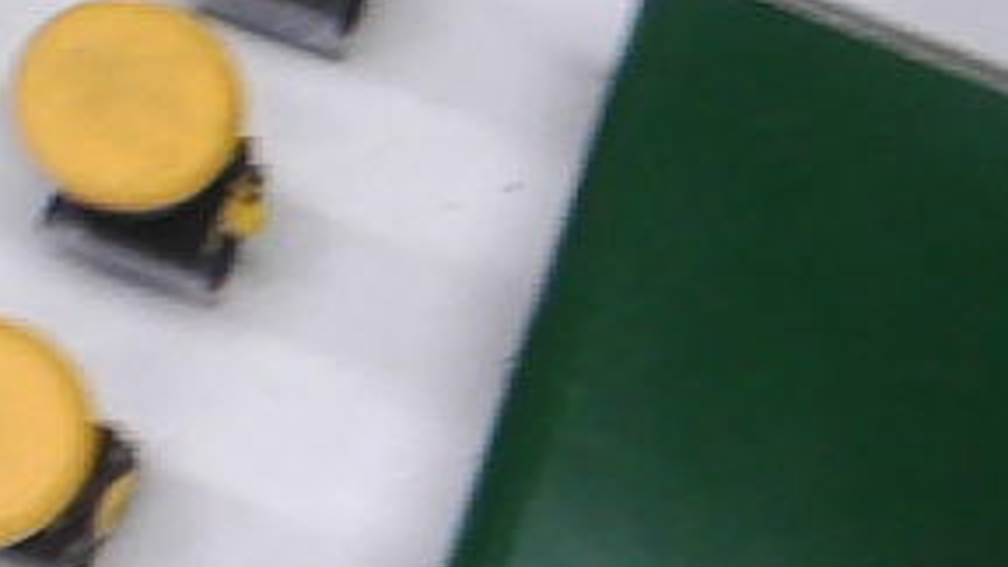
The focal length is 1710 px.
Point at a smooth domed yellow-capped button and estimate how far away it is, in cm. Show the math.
Position in the image: (124, 89)
Edges: (15, 106), (239, 106)
Size in pixels = 239 - 15 = 224 px
Real size: about 3.6 cm
Distance from the camera = focal length * real size / size in pixels = 1710 * 3.6 / 224 = 27.5 cm
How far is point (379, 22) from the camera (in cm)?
37.6
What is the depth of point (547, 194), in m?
0.372
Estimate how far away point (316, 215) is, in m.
0.362
